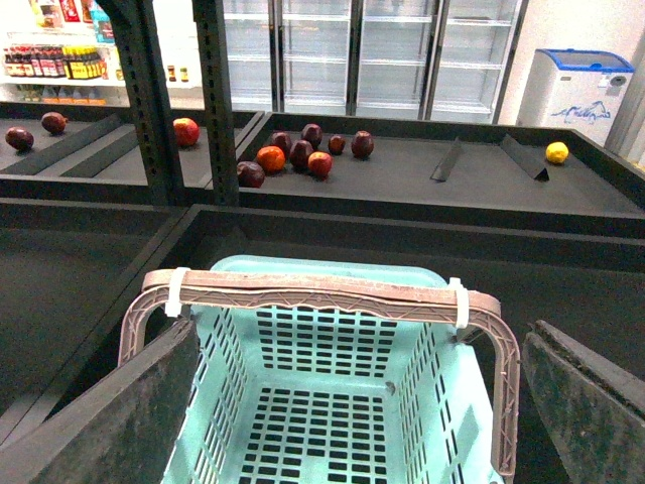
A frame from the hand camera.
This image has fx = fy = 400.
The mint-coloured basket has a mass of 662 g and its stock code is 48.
Distance of the surface at [149, 170] from the lens?

That's 35 in.

Is the surface at [306, 169] located more distant from the camera compared to the spot located at [313, 294]? (Y/N)

Y

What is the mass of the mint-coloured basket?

The mint-coloured basket has a mass of 662 g.

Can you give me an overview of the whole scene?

The scene looks like a computer-rendered grocery shop. In the foreground is an empty mint-coloured basket, and beyond it dark counters hold scattered red, orange and yellow round items. At the back there are empty white shelves, rows of bottles on the left and a white and blue container on the right.

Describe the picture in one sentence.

An empty pale green basket with a brownish-pink handle sits in front of a dark display counter holding a few round, fruit-like items in a shop-like setting.

Does the gap between the lens and the surface at [366, 382] exceed 10 in? (Y/N)

Y

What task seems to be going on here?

It looks like shopping for produce, with an empty basket ready to be filled.

depth from camera for the surface at [588, 461]

Somewhere near 3 in.

